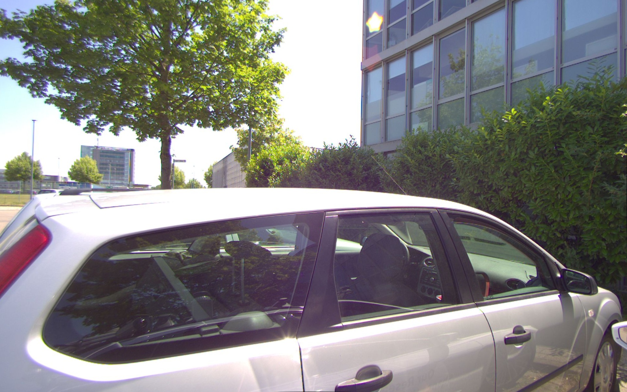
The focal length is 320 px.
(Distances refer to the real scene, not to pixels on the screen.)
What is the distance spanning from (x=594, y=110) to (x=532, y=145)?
31.3 inches

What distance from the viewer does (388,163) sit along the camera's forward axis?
877 centimetres

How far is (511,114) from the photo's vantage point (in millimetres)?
4944

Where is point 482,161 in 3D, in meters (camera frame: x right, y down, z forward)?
(2.75, -0.59, 5.33)

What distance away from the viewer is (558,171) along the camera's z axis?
4.53 m

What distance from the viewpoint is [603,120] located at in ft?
13.9

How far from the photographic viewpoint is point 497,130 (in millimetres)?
5379

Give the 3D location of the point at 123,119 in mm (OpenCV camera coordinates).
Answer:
(-6492, -2548, 10860)

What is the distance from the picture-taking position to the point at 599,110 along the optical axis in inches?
171

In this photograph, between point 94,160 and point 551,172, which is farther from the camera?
point 94,160

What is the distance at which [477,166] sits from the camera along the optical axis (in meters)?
5.39

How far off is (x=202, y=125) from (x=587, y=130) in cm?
1081

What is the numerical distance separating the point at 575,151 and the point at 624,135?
0.59 meters

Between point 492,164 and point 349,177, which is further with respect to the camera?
point 349,177

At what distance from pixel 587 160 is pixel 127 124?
1113 cm

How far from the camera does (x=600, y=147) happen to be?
4084 millimetres

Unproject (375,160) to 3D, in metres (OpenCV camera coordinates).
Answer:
(1.56, -0.96, 8.42)

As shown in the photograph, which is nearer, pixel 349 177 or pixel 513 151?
pixel 513 151

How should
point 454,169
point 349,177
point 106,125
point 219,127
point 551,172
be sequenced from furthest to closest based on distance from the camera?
1. point 219,127
2. point 106,125
3. point 349,177
4. point 454,169
5. point 551,172

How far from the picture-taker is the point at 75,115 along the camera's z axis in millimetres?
8974

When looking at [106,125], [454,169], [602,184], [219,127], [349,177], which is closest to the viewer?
[602,184]

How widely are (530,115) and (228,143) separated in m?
17.1

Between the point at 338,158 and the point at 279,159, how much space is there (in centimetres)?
469
